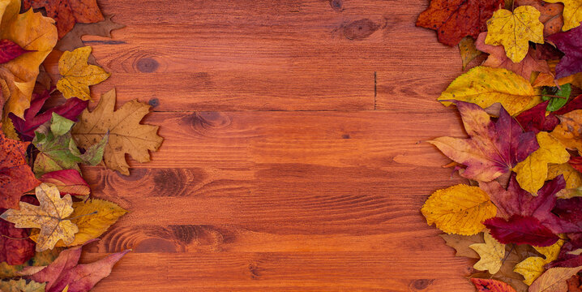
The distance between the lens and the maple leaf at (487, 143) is 38 cm.
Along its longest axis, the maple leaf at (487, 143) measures 9 cm.
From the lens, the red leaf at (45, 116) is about 38 cm away.
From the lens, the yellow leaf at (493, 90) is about 38 cm away.
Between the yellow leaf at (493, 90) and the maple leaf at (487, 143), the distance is 4 cm.
